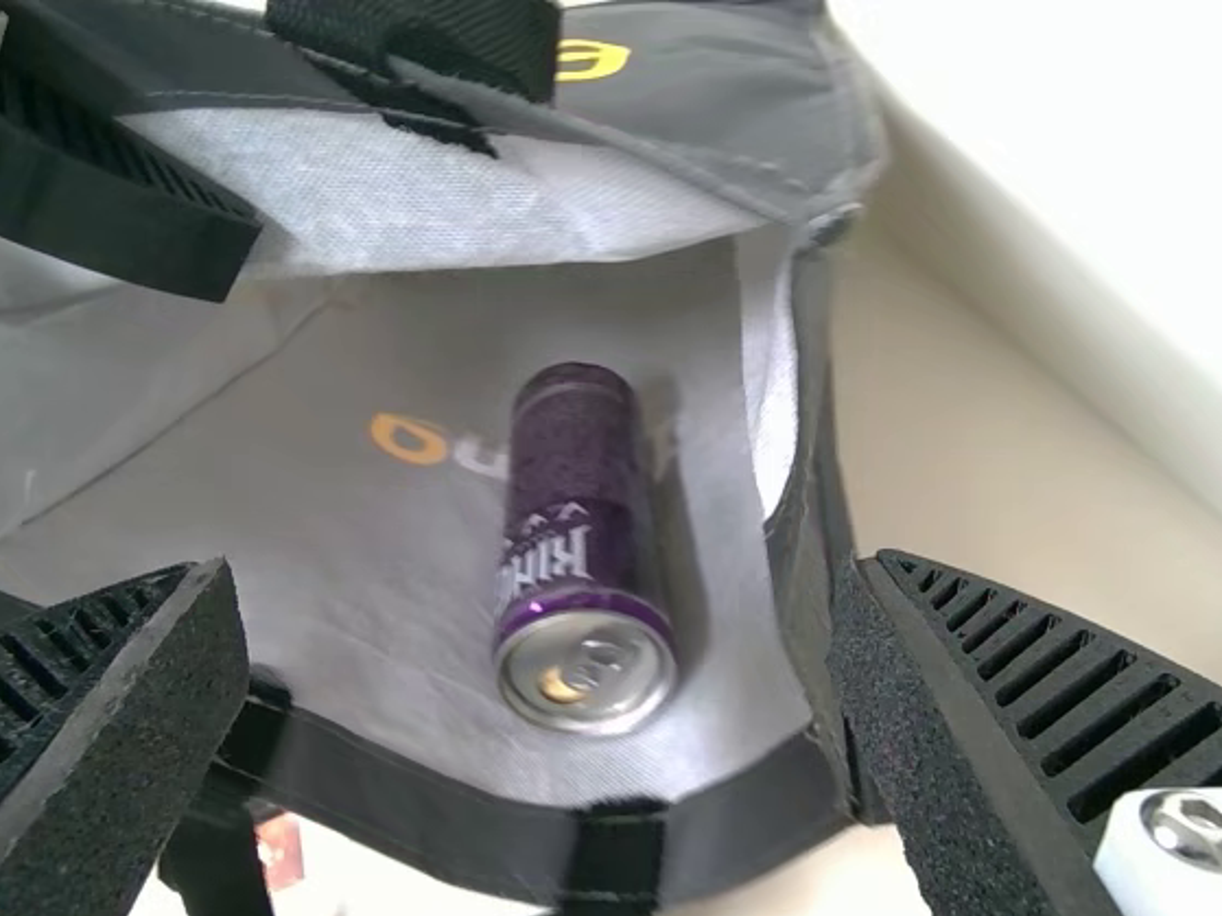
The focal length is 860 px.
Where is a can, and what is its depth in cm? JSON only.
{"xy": [586, 665], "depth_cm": 26.4}
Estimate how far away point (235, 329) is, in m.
0.36
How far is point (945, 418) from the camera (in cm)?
38.7
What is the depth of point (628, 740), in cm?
26.9
